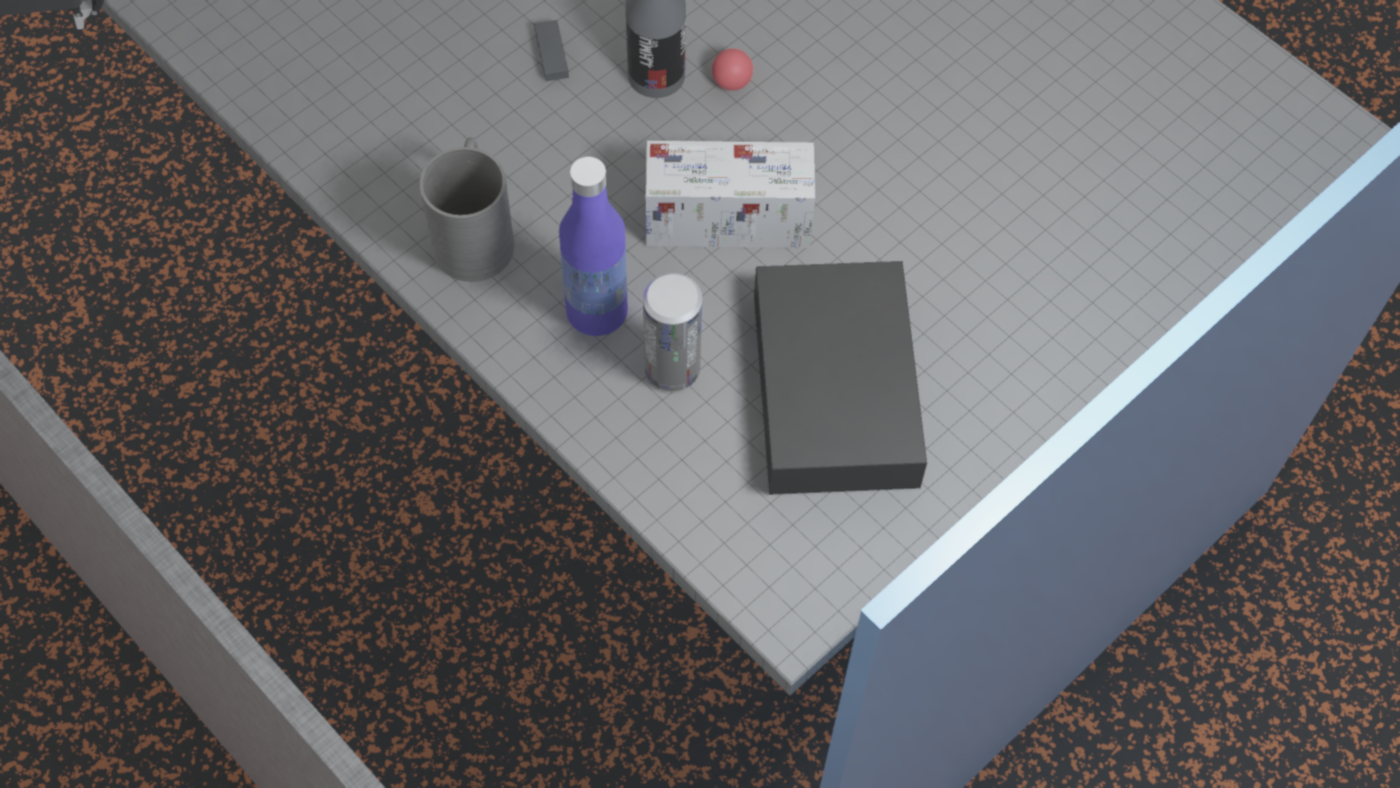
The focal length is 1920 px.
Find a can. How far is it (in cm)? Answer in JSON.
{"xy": [672, 331], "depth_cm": 171.4}
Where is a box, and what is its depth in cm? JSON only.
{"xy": [729, 194], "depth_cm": 181.9}
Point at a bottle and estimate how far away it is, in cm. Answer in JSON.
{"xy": [593, 254], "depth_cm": 172.1}
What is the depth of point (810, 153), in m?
1.843
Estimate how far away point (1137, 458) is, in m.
1.683
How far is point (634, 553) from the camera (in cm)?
255.1
